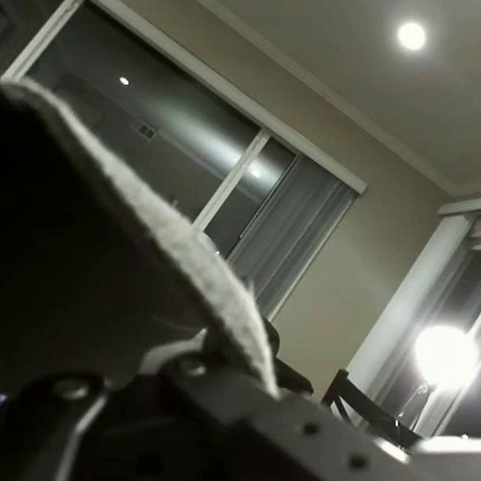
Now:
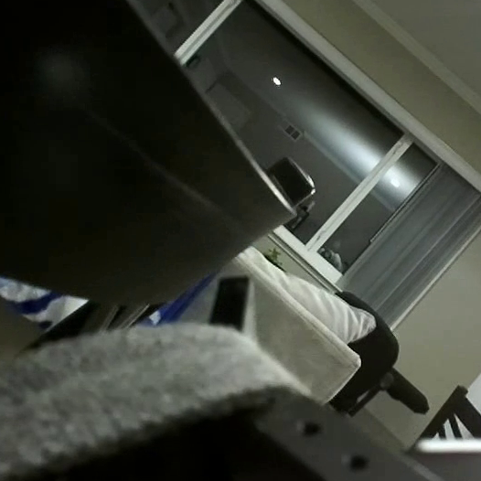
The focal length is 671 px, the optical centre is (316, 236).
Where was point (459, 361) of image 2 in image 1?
[336, 343]
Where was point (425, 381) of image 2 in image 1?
[307, 366]
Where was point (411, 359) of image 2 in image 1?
[291, 346]
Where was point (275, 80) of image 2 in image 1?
[123, 80]
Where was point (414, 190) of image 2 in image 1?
[277, 182]
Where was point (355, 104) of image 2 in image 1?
[209, 102]
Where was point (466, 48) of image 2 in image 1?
[312, 42]
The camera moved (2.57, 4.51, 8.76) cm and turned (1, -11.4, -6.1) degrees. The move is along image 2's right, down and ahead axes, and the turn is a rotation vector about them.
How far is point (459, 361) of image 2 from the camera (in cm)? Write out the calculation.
In image 1: (336, 343)
Lens distortion: small
Corrected for the turn = (336, 343) rotated by (-1, 11.4, 6.1) degrees = (460, 367)
Parallax in y = 367 − 361 = 6 px, too small to triangulate
Depth by eye ≈ 432.3 cm
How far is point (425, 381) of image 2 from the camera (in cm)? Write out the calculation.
In image 1: (307, 366)
Lens distortion: small
Corrected for the turn = (307, 366) rotated by (-1, 11.4, 6.1) degrees = (427, 386)
Parallax in y = 386 − 381 = 5 px, too small to triangulate
Depth by eye ≈ 430.2 cm
